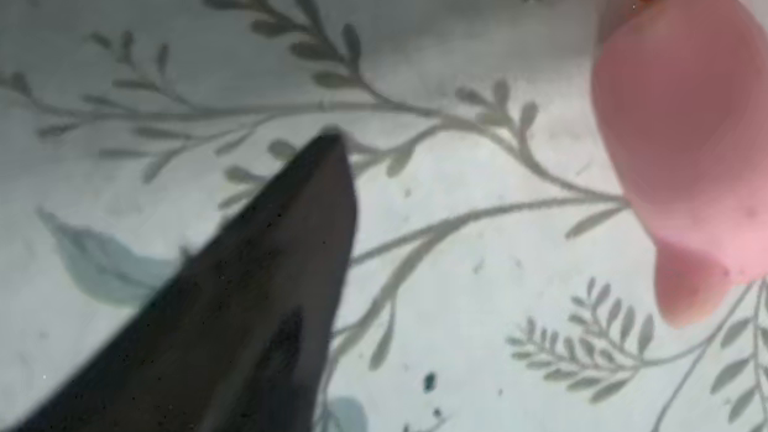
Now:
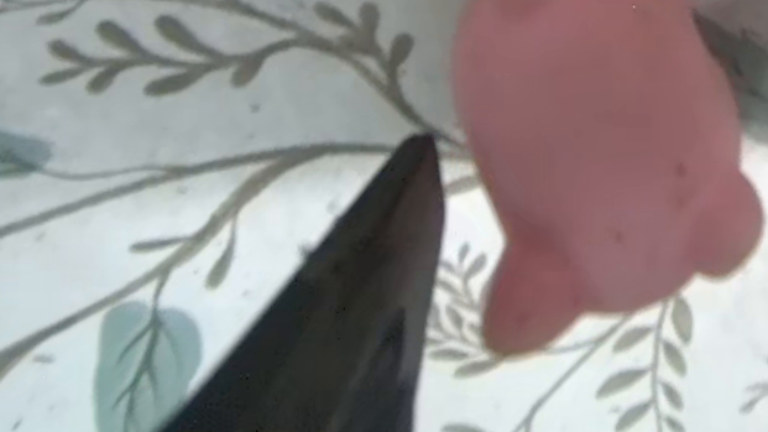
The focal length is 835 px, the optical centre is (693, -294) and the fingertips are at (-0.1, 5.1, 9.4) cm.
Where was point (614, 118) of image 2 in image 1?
[736, 117]
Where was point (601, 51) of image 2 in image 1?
[716, 75]
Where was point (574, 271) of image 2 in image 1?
[719, 245]
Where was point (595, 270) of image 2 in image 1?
[735, 247]
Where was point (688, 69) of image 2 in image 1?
out of view
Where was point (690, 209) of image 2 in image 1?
out of view
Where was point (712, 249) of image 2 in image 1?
out of view
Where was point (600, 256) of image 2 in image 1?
[738, 234]
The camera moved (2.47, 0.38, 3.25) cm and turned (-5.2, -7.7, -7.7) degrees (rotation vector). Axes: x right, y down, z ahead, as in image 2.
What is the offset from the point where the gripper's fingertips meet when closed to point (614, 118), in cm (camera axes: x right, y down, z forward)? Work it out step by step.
In image 1: (736, 117)
Lens distortion: small
Without the rotation = (736, 117) rotated by (5.2, 7.7, 7.7) degrees = (796, 40)
Parallax in x = 796 − 614 = 182 px
Pixels from centre = 796 − 693 = 103 px
Depth = (focal length × move right − pixels from centre × move ahead) / parallax = (835 × 2.47 − 103 × 3.25) / 182 = (2062.45 − 334.75) / 182 = 1727.7 / 182 = 9.5 cm
Right of the camera ≈ -0.9 cm
Down from the camera ≈ 4.4 cm
From the fingertips = (right, down, depth) − fingertips = (-0.9, 4.4, 9.5) − (-0.1, 5.1, 9.4) = (-0.8, -0.7, 0.1) cm
Between the fingers? yes
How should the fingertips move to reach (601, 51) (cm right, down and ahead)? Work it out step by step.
In image 1: (716, 75)
Lens distortion: small
Without the rotation = (716, 75) rotated by (5.2, 7.7, 7.7) degrees = (783, -2)
Parallax in x = 783 − 601 = 182 px
Pixels from centre = 783 − 693 = 90 px
Depth = (focal length × move right − pixels from centre × move ahead) / parallax = (835 × 2.47 − 90 × 3.25) / 182 = (2062.45 − 292.5) / 182 = 1769.95 / 182 = 9.7 cm
Right of the camera ≈ -1.1 cm
Down from the camera ≈ 3.8 cm
From the fingertips = (right, down, depth) − fingertips = (-1.1, 3.8, 9.7) − (-0.1, 5.1, 9.4) = (-1.0, -1.3, 0.3) cm
Between the fingers? maybe
